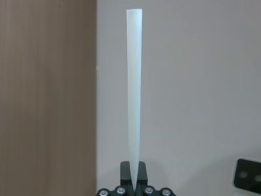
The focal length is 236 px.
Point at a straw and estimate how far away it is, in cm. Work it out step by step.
Position in the image: (135, 92)
Edge pixels: (134, 9), (134, 191)
Apparent size = 191 - 9 = 182 px
Physical size ≈ 11.7 cm
Distance from the camera = focal length × physical size / apparent size = 236 × 11.7 / 182 = 15.2 cm
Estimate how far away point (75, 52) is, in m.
0.783
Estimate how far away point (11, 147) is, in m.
0.533
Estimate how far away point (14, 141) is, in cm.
53.9
